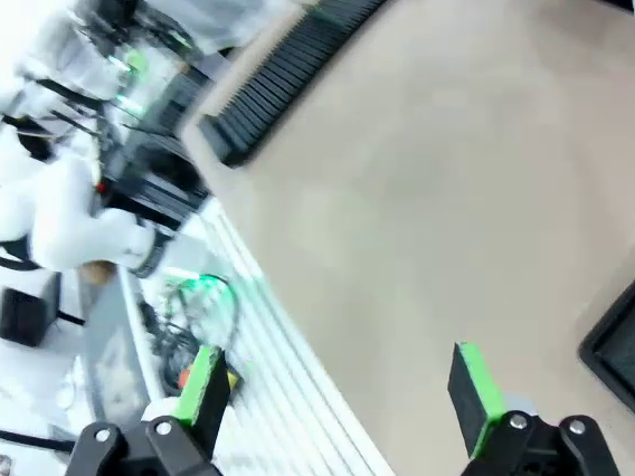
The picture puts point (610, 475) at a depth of 64 millimetres.
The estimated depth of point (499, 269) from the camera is 363 millimetres.
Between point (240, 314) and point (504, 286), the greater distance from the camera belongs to point (240, 314).
